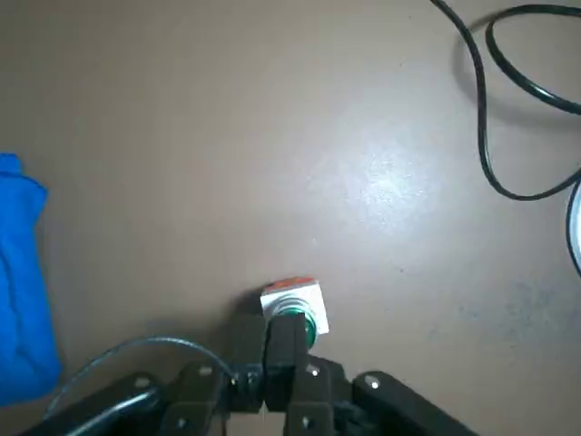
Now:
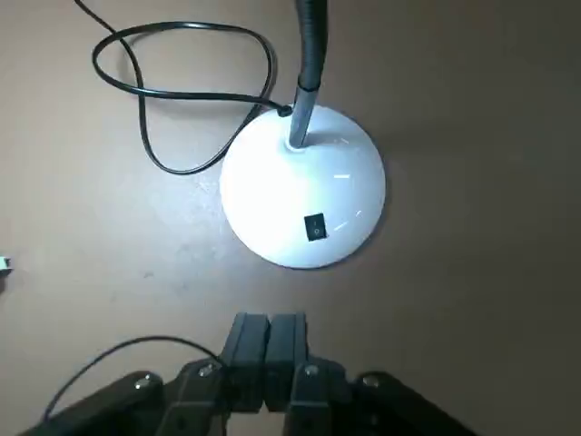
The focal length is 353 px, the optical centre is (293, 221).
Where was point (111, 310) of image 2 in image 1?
[428, 351]
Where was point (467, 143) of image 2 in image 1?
out of view
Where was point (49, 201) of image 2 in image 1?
[365, 221]
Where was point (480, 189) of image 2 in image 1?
out of view
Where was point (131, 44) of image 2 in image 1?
[471, 31]
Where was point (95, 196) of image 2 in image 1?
[419, 219]
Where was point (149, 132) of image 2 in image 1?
[490, 143]
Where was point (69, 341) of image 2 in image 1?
hidden
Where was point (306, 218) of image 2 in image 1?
out of view
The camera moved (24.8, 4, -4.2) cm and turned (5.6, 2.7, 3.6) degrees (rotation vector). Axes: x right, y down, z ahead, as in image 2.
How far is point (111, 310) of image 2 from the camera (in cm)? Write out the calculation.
In image 1: (428, 351)
Lens distortion: small
Without the rotation = (428, 351) rotated by (-5.6, -2.7, -3.6) degrees = (423, 380)
Disparity in x = 423 - 111 = 312 px
Pixels from centre = 423 - 293 = 130 px
Depth = (focal length * move right - pixels from centre * move ahead) / disparity = (353 * 24.8 - 130 * (-4.2)) / 312 = (8754.4 - (-546)) / 312 = 9300.4 / 312 = 29.8 cm
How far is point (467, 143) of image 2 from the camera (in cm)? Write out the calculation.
In image 1: out of view, so can't triangulate
Depth by eye: about 31.1 cm
